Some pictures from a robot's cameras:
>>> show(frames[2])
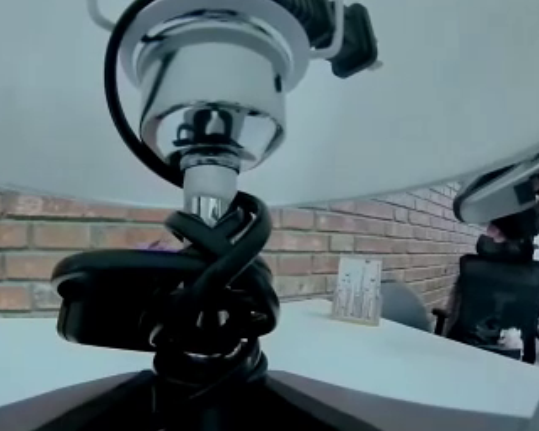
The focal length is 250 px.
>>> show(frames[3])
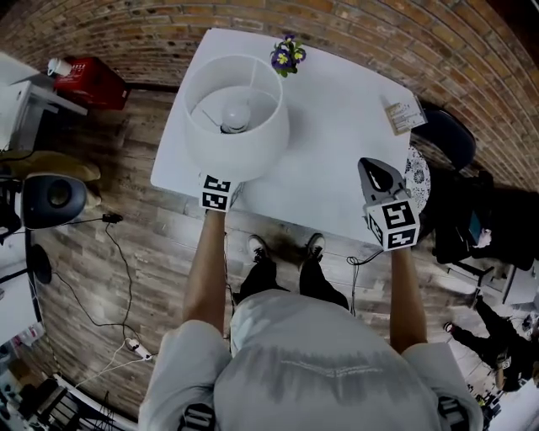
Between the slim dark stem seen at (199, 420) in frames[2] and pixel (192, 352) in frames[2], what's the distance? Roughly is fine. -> 1 inch
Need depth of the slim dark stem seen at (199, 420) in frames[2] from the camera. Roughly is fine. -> 3 inches
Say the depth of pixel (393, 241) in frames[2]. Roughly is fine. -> 38 inches
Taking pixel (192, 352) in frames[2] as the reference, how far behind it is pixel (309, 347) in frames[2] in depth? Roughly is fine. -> 13 inches
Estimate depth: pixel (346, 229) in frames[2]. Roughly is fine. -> 31 inches
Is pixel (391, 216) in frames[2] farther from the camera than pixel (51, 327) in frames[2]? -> Yes
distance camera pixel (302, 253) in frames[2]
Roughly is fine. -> 27 inches
